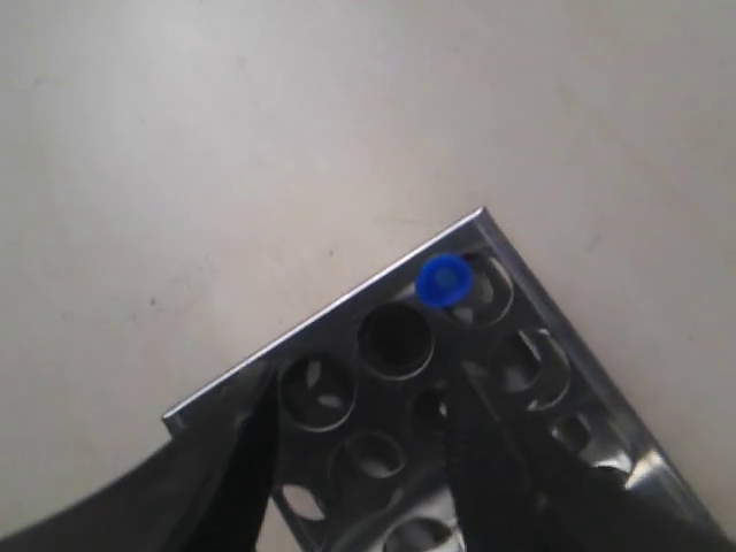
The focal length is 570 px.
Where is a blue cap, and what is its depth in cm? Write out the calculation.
Location: (443, 282)
Edges: (415, 280), (472, 280)
Apparent span = 472 − 415 = 57 px
True span ≈ 1.5 cm
Distance = focal length × true span ÷ apparent span = 570 × 1.5 ÷ 57 = 15.0 cm
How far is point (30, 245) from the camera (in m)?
0.265
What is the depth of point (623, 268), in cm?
23.5
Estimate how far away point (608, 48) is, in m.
0.249
